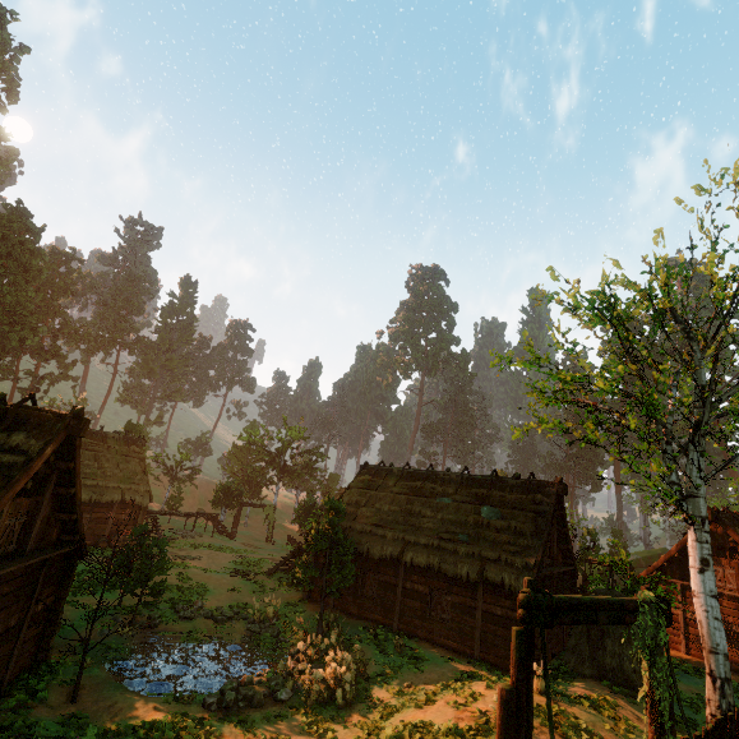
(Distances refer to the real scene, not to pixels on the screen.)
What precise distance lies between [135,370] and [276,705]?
2576 inches

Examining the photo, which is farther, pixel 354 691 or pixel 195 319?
pixel 195 319

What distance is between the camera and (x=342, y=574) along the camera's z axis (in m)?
19.4

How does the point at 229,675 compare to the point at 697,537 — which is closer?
the point at 697,537

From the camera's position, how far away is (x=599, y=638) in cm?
1540

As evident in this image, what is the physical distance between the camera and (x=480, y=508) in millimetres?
20854

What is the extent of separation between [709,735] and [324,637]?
14827 millimetres

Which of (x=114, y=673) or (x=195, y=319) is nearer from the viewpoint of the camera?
(x=114, y=673)

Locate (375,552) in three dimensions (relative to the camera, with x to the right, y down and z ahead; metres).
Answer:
(0.33, 9.31, 20.85)

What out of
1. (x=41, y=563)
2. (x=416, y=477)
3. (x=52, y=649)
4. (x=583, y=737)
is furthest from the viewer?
(x=416, y=477)

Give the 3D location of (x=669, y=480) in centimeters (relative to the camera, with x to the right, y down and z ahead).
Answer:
(1017, 377, 1391)

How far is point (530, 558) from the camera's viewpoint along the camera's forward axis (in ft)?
57.2

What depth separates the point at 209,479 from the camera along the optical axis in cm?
6983

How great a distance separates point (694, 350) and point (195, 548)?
3312cm

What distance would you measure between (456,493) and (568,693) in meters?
10.4

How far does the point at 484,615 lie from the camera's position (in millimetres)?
17427

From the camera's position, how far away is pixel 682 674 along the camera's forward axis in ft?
63.8

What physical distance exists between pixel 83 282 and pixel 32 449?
6774cm

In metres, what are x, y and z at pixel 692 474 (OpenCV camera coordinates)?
(10.43, 3.38, 13.25)

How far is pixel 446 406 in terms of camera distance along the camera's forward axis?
79.5 metres

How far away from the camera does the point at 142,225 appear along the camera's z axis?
7513 centimetres

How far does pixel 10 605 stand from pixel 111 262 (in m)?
74.2

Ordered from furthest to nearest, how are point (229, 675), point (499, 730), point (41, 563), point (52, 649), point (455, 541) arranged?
point (455, 541) > point (229, 675) > point (52, 649) > point (41, 563) > point (499, 730)
